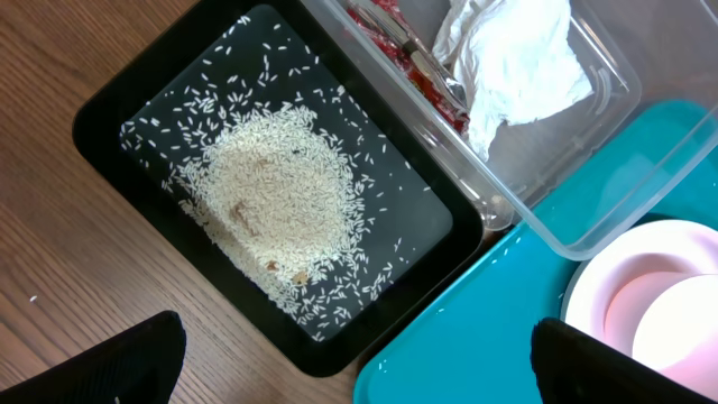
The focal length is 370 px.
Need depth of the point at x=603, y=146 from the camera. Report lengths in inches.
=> 12.6
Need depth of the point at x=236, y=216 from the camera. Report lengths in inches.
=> 12.0
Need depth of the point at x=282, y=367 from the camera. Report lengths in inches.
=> 12.9
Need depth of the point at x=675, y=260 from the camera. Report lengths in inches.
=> 13.1
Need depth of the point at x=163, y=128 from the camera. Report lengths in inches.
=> 11.6
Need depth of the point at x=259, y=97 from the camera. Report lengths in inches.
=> 11.7
